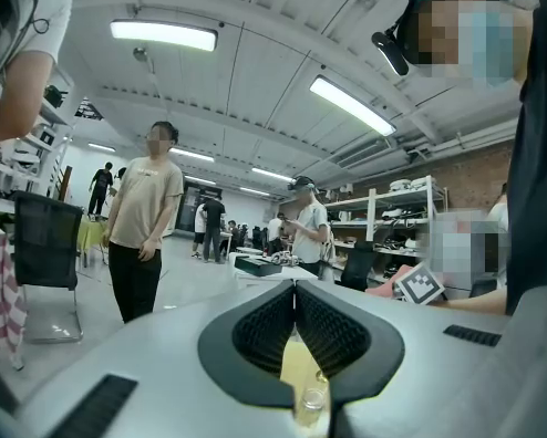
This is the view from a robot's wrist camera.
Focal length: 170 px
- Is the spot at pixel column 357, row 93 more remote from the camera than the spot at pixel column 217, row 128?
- no
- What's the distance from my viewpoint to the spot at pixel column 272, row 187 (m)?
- approx. 5.65 m
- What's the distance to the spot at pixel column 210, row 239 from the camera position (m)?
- approx. 4.74 m
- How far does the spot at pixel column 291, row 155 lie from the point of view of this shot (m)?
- approx. 4.16 m
